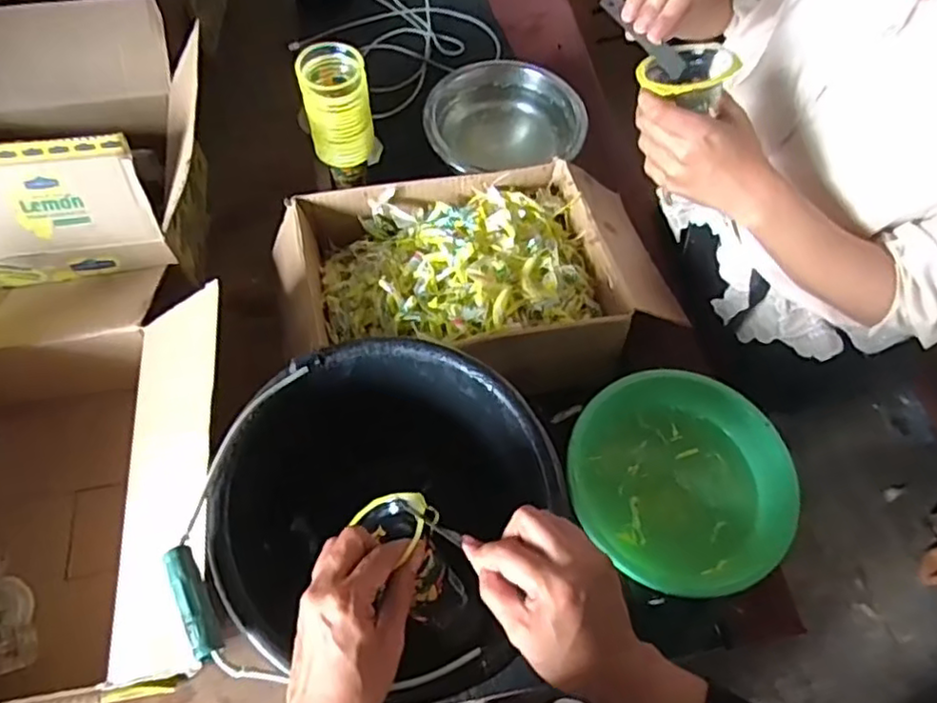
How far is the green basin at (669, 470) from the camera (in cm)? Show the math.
Edge pixels: (567, 484), (798, 484)
Real size ≈ 25.2 cm
Size in pixels = 798 - 567 = 231 px
Focal length ≈ 650 px
Depth = focal length · real size / size in pixels = 650 · 25.2 / 231 = 70.9 cm
